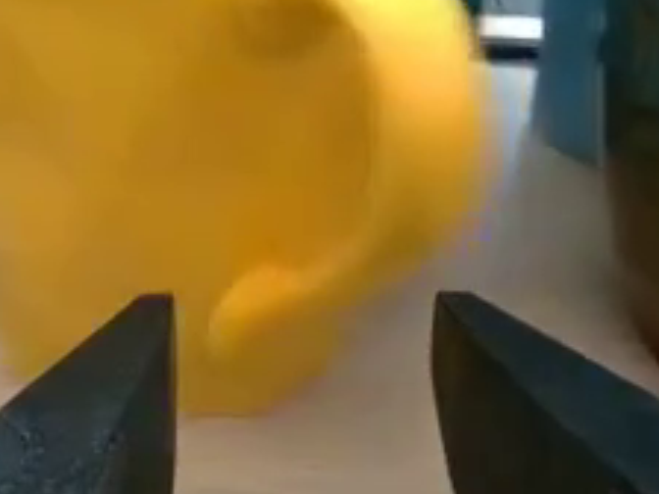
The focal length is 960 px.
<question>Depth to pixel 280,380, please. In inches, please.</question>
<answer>6.5 in</answer>
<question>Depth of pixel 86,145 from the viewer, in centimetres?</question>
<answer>13.3 cm</answer>
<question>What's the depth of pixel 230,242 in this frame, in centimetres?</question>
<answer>14.3 cm</answer>
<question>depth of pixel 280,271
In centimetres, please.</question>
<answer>14.6 cm</answer>
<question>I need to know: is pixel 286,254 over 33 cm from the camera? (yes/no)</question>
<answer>no</answer>
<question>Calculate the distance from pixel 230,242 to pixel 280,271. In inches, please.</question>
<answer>0.4 in</answer>
